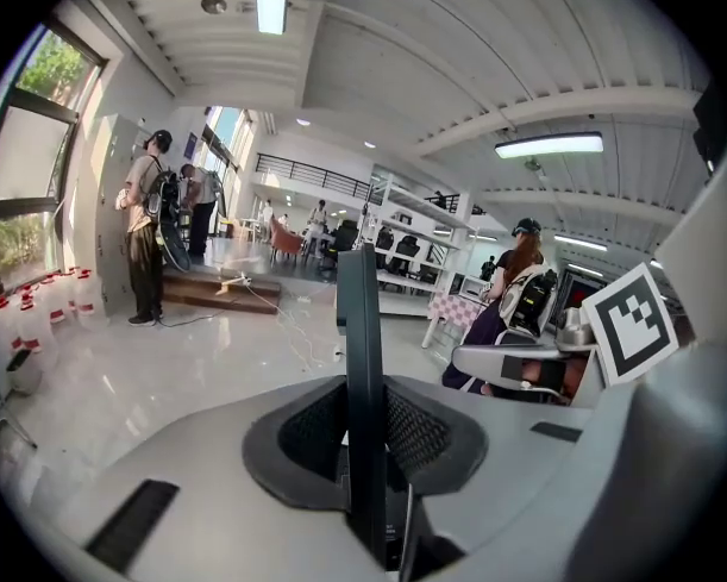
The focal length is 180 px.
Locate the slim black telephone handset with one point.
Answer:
(362, 389)

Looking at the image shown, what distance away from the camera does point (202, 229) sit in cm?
225.3

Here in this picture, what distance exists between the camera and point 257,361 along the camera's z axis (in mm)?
1231

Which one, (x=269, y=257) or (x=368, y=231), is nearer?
(x=368, y=231)

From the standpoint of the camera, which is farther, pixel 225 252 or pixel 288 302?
pixel 225 252

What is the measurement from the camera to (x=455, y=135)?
1.702 m

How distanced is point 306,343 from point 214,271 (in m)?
1.768

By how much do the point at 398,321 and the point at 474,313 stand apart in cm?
135.6

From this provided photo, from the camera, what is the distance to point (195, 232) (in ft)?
7.220

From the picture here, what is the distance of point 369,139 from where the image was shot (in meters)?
2.184

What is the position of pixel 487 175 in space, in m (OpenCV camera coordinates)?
(2.229, -2.073, 2.535)

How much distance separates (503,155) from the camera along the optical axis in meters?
1.460

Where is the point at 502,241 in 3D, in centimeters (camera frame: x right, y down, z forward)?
(421.4, -151.3, 456.4)

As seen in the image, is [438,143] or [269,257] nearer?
[438,143]

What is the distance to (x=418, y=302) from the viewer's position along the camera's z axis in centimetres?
326.4

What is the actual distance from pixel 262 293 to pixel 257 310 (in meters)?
0.308

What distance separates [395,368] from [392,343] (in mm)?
458

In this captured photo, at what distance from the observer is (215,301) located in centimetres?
166.1
